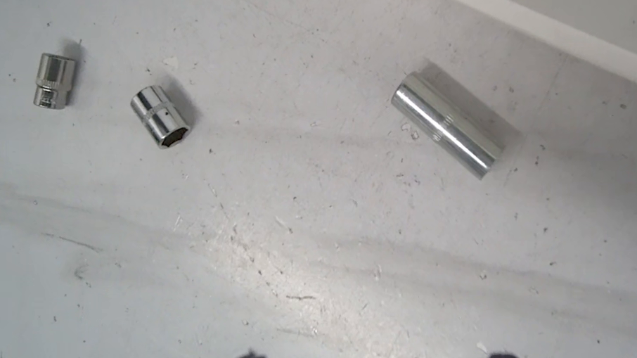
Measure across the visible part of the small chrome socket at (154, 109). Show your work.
Real span ≈ 2.9 cm
Edges: (141, 90), (177, 141)
Span in the image = √((177 − 141)² + (141 − 90)²) = 62 px
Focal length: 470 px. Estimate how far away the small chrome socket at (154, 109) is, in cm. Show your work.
Depth = focal length × real span ÷ span in the image = 470 × 2.9 ÷ 62 = 22.0 cm
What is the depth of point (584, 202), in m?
0.19
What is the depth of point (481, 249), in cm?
19.8
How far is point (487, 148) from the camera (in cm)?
18.5
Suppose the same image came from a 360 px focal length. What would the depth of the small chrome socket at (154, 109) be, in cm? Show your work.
Depth = focal length × real span ÷ span in the image = 360 × 2.9 ÷ 62 = 16.8 cm
